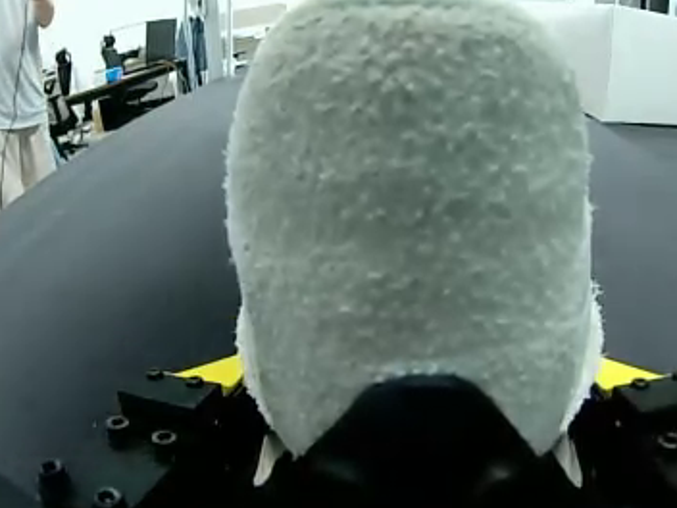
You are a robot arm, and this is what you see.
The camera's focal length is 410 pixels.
(1) Can you tell me which is farther away, point (220, 43) or point (185, 301)?
Solution: point (220, 43)
(2) What's the depth of point (539, 347) in this frame?
Solution: 0.061 m
(3) Which one is closer to the lens, point (100, 6) or point (514, 301), in this image?
Solution: point (514, 301)
(4) Check: point (266, 320) nearer than 0.03 m to camera? (Y/N)
Solution: N
